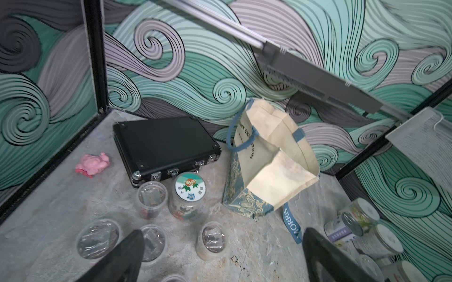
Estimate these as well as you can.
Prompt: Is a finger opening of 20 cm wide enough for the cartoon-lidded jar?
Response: Yes.

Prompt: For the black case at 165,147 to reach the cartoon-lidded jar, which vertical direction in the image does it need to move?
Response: down

